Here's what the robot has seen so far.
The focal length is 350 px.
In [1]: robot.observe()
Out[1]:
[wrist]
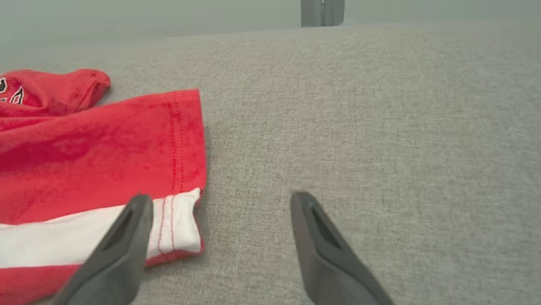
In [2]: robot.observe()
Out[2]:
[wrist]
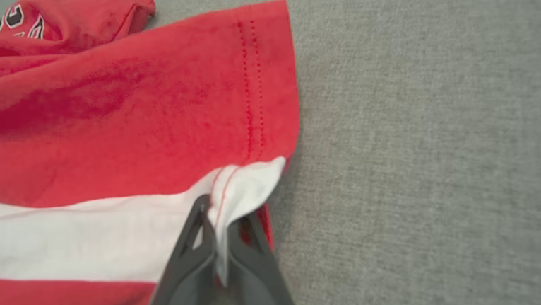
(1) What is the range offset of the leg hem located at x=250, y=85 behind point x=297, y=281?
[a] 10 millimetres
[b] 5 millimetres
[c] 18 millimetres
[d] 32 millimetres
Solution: [d] 32 millimetres
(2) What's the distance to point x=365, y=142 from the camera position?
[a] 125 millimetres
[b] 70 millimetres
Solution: [a] 125 millimetres
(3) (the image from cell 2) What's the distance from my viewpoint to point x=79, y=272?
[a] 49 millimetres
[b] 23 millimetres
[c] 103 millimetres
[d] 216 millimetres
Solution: [c] 103 millimetres
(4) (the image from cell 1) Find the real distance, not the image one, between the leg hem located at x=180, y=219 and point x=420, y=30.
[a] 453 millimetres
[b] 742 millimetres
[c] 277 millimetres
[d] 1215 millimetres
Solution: [c] 277 millimetres
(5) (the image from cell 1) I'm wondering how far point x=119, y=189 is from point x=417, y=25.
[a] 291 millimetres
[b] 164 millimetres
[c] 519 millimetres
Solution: [a] 291 millimetres
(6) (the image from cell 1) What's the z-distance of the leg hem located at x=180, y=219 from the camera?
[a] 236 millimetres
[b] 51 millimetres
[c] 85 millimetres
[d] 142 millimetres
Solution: [d] 142 millimetres
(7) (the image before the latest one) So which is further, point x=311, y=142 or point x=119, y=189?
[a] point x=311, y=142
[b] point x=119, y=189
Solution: [a] point x=311, y=142
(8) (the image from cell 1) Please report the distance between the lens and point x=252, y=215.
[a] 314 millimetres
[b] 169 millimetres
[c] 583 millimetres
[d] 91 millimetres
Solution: [b] 169 millimetres
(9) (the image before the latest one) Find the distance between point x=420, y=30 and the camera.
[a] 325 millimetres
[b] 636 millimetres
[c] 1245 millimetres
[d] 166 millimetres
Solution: [a] 325 millimetres
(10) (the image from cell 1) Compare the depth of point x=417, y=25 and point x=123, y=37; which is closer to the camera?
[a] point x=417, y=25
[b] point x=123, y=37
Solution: [a] point x=417, y=25
